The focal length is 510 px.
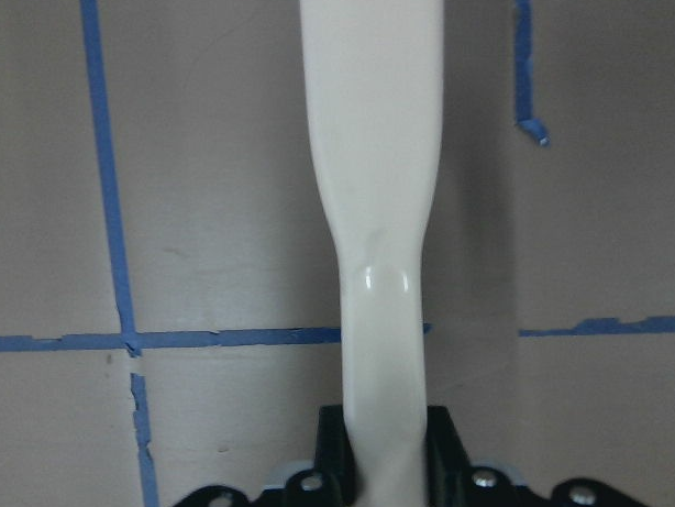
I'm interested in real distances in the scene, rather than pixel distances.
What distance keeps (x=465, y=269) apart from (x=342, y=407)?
0.161 meters

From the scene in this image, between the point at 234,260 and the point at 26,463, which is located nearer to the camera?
the point at 234,260

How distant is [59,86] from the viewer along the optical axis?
0.291 meters

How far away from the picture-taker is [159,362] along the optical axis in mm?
310

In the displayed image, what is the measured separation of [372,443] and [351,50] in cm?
10.7

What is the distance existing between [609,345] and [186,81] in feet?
0.941

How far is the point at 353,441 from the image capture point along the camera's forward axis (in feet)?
0.454

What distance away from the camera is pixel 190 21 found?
283mm

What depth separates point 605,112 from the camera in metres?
0.277

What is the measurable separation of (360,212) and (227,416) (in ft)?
0.711

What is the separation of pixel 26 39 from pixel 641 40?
1.115 feet

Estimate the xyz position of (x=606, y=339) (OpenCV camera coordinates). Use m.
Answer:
(0.157, 0.050, 0.294)

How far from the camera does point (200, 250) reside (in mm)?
300

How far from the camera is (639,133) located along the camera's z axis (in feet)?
0.911

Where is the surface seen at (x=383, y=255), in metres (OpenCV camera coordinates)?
(0.013, 0.001, 0.141)

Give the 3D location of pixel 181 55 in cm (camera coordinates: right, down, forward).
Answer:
(-8.7, -11.1, 28.6)

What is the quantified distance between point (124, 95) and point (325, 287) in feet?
0.520

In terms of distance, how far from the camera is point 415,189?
0.463 feet

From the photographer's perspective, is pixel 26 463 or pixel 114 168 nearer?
pixel 114 168

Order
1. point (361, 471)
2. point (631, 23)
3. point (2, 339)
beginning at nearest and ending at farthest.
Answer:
1. point (361, 471)
2. point (631, 23)
3. point (2, 339)

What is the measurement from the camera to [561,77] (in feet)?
0.905

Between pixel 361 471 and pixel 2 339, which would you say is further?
pixel 2 339

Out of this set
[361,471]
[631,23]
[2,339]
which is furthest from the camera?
[2,339]
